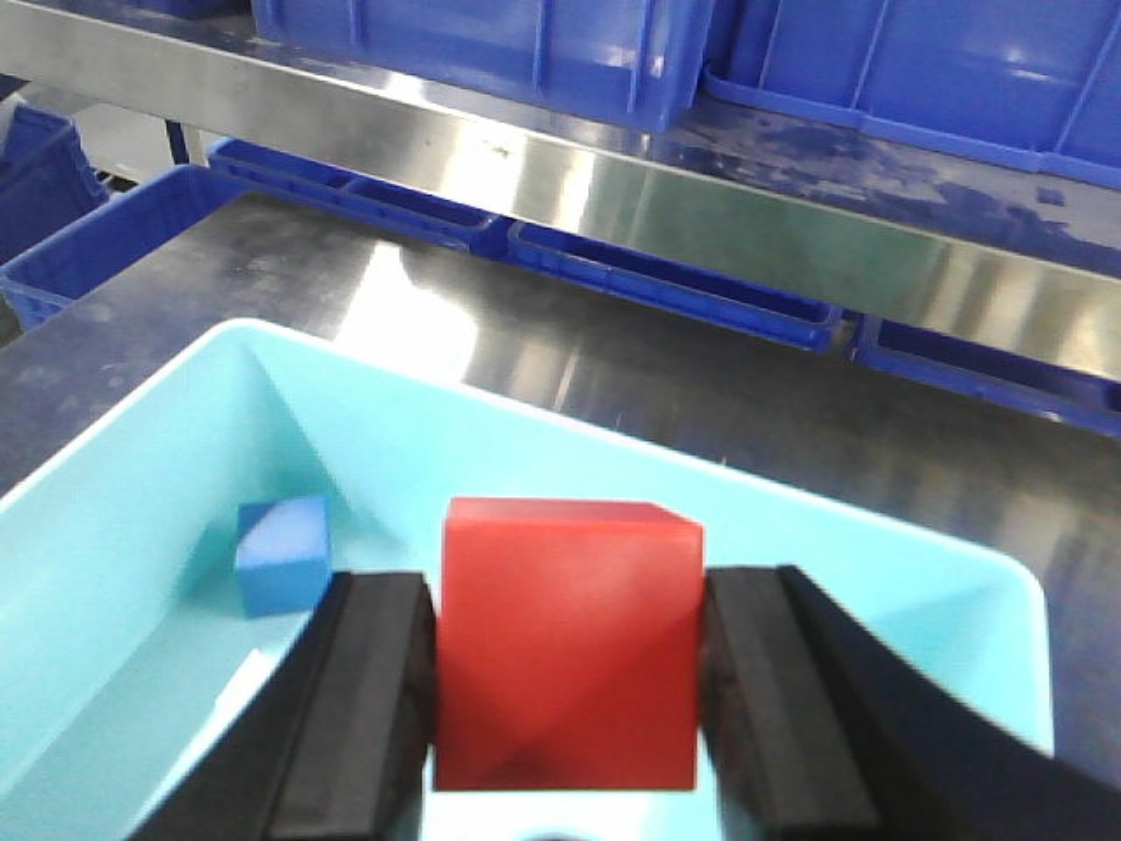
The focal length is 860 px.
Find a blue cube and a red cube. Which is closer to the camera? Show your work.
Blue cube: at (282, 565), depth ~ 34.5 cm
Red cube: at (570, 603), depth ~ 11.0 cm
Depths: 11.0 < 34.5
Closer: red cube
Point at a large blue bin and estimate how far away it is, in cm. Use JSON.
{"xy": [601, 60], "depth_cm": 54.8}
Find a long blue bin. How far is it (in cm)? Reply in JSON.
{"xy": [133, 656], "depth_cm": 34.4}
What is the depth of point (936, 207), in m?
0.499
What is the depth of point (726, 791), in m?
0.097
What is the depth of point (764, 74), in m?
0.617
